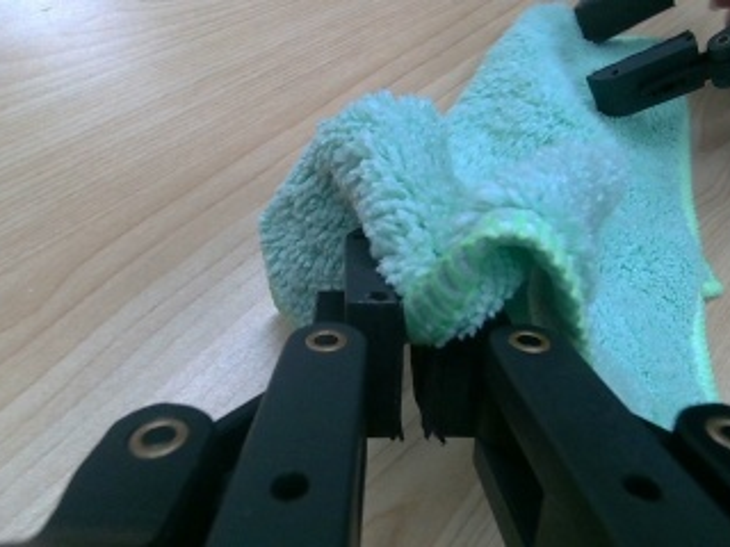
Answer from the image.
Q1. Please verify whether the lens is less than 8 centimeters from the spot at 687,78.
A1. Nope.

Q2. If I'm looking through this camera, how far away is the spot at 347,229? Reply in plain English.
A2. About 11.6 centimeters.

Q3. So how far away from us is the spot at 103,279 in this picture? Reply in plain English.
A3. The spot at 103,279 sits about 16.6 centimeters away.

Q4. How far are the spot at 687,78 and the spot at 391,374 from each other? Reply in plain English.
A4. About 19.3 centimeters, straight-line.

Q5. What's the spatial distance between the spot at 242,301 and the spot at 103,279? Reply in plain English.
A5. roughly 4.7 centimeters

